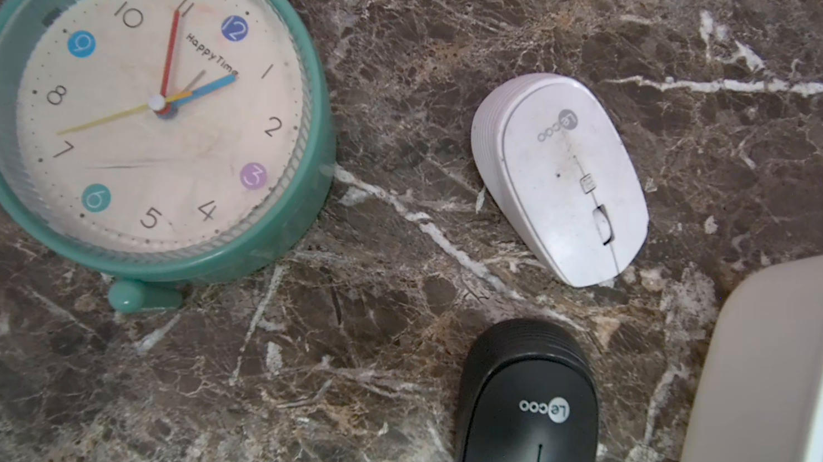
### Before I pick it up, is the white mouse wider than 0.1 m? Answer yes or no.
no

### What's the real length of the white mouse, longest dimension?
0.097 m

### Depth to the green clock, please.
0.145 m

